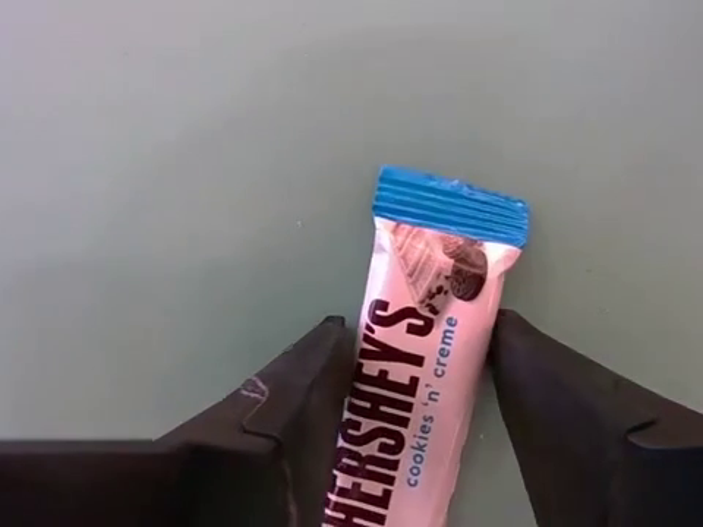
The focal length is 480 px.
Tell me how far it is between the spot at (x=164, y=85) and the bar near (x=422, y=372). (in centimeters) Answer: 8.4
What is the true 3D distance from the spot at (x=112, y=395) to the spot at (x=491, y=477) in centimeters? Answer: 9.1
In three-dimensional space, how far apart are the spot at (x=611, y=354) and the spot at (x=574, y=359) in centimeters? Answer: 3.0
